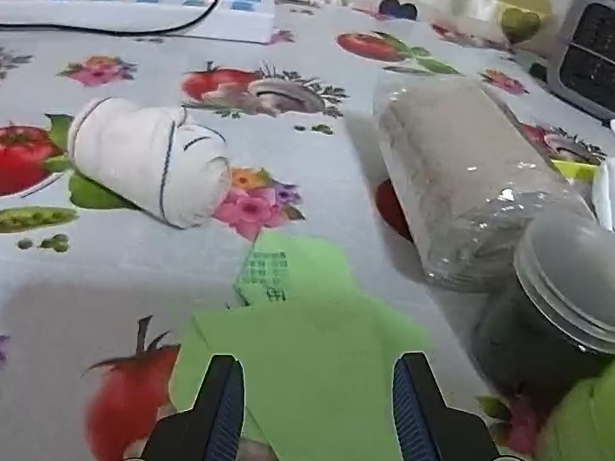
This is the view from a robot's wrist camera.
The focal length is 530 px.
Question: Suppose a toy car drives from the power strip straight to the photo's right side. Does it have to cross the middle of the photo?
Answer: yes

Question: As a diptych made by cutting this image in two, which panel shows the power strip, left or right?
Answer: left

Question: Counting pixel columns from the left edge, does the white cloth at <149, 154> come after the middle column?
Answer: no

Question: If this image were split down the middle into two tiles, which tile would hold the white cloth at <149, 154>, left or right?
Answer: left

